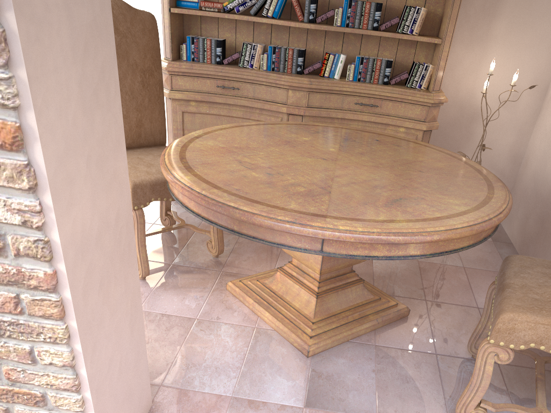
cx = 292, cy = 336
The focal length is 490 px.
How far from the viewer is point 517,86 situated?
330 cm

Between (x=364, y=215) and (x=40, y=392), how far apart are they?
1136mm

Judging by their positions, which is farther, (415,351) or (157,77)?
(157,77)

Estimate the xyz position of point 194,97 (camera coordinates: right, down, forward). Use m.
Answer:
(-0.66, -1.62, 3.29)

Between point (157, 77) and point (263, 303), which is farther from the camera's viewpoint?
point (157, 77)

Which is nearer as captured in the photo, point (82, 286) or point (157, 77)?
point (82, 286)

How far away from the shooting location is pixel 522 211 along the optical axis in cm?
341

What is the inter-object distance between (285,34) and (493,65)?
1348mm

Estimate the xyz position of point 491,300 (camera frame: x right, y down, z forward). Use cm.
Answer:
(87, -16, 212)

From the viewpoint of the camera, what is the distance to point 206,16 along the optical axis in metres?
3.25

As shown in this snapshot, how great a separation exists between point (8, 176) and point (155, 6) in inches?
241

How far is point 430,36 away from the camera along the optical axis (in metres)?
3.11

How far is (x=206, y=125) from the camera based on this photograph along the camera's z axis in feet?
11.3

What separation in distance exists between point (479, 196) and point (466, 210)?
8.0 inches

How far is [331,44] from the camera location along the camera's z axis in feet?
10.7

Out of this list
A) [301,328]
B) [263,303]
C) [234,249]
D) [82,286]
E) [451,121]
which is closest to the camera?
[82,286]

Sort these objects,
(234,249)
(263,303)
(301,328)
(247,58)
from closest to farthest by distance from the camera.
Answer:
1. (301,328)
2. (263,303)
3. (234,249)
4. (247,58)

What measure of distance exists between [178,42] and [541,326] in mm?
2984

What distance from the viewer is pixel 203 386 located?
1978 mm

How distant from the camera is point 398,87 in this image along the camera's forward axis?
3.17m

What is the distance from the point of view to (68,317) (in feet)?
3.88

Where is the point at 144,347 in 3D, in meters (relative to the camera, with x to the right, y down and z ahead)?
(-0.51, 0.04, 1.69)

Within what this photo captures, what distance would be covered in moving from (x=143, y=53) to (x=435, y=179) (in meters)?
1.65
